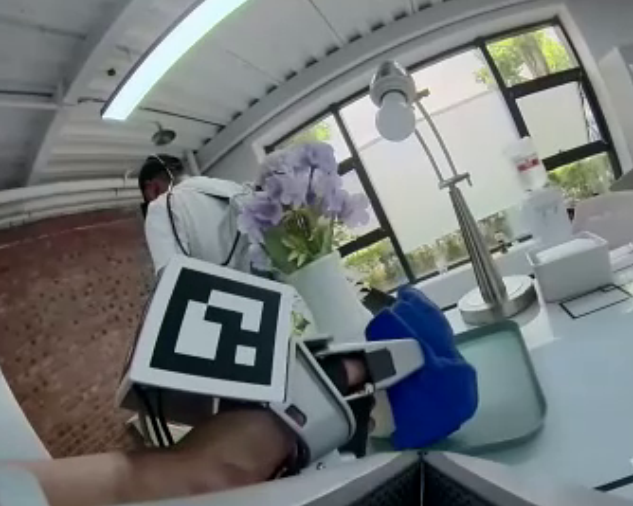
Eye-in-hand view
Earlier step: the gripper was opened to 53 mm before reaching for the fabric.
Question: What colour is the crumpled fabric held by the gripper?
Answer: Blue.

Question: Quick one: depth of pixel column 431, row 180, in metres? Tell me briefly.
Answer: The camera sees pixel column 431, row 180 at a depth of 2.889 meters.

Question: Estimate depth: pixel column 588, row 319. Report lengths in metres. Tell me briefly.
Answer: From the viewpoint of this photo, pixel column 588, row 319 is 0.245 meters away.

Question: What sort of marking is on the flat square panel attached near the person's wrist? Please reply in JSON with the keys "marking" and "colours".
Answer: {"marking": "blocky square fiducial-style pattern", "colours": ["black", "white"]}

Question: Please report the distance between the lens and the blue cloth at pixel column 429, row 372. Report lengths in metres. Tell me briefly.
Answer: From the lens, the blue cloth at pixel column 429, row 372 is about 0.203 meters away.

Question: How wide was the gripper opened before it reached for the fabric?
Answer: 53 mm.

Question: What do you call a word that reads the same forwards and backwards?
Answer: A palindrome.

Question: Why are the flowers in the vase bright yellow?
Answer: They're not yellow; they're purple.

